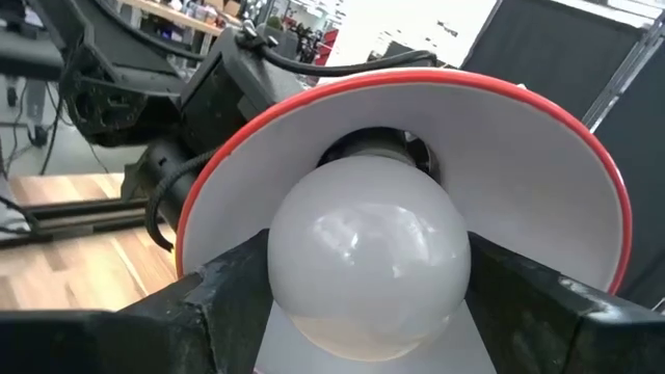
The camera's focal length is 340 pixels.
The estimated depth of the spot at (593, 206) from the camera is 100 millimetres.
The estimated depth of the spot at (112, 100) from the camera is 206 millimetres.
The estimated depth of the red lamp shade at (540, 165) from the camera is 103 millimetres.
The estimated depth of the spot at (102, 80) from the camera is 217 millimetres.
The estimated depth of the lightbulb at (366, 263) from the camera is 82 millimetres.
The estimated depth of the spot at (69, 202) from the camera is 581 millimetres.
